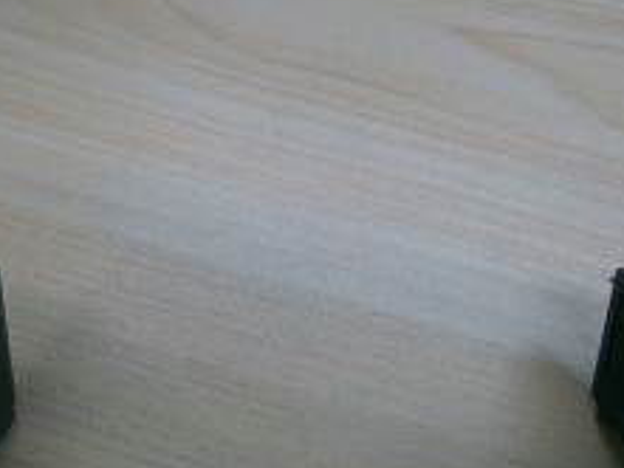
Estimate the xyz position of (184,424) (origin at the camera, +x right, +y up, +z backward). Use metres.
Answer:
(-0.020, -0.030, -0.095)

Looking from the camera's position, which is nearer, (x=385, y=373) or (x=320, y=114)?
(x=385, y=373)

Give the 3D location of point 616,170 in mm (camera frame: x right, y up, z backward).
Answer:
(59, 12, -126)

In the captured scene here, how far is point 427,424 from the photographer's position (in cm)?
9.9

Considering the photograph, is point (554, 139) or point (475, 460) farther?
point (554, 139)

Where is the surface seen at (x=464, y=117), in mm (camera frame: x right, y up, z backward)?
(31, 24, -130)

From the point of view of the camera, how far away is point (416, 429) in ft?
0.32

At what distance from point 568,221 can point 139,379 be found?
3.27 inches

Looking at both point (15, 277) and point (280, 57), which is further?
point (280, 57)

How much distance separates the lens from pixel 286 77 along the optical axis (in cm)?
13.1

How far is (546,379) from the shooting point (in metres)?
0.10

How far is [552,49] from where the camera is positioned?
14.1 cm

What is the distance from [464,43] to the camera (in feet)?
0.46

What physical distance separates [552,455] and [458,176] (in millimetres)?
52

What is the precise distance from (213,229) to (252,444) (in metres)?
0.04

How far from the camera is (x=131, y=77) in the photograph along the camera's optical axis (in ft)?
0.42

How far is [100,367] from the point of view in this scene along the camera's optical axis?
98mm

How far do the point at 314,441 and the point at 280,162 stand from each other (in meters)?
0.05

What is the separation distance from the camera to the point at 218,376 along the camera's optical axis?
0.10 meters

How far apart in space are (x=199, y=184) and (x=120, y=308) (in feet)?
0.09

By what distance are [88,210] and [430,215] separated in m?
0.06
